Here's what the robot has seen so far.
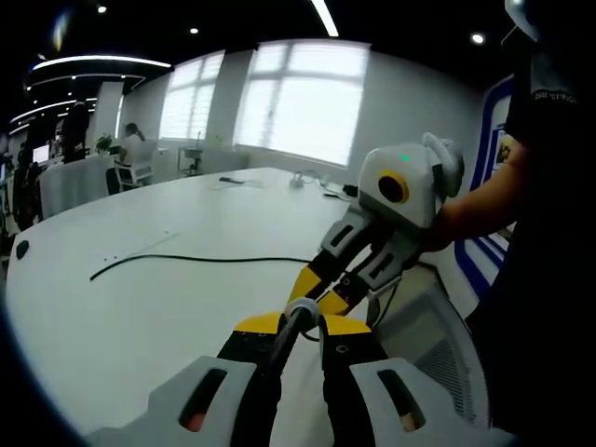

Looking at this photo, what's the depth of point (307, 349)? 0.29 metres.
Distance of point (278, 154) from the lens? 2.62 metres.
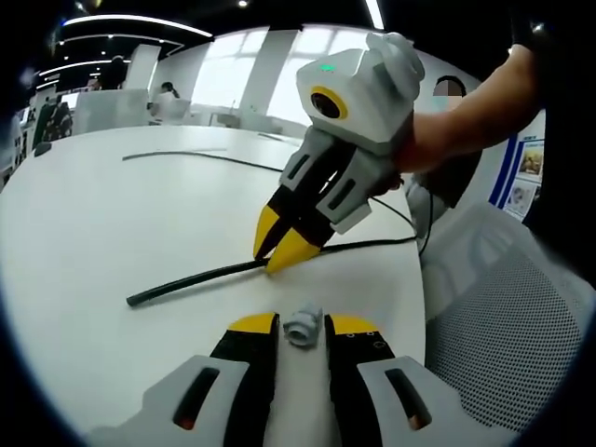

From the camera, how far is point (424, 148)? 0.13 metres.
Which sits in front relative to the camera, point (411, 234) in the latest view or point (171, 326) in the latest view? Point (171, 326) in the latest view.
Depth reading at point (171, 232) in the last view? 0.17 metres.
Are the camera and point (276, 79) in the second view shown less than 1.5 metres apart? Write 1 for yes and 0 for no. 0
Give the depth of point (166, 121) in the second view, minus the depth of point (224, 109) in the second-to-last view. -0.64 metres.
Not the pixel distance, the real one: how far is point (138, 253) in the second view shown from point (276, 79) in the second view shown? 3.40 metres.
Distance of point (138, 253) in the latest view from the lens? 0.13 metres.
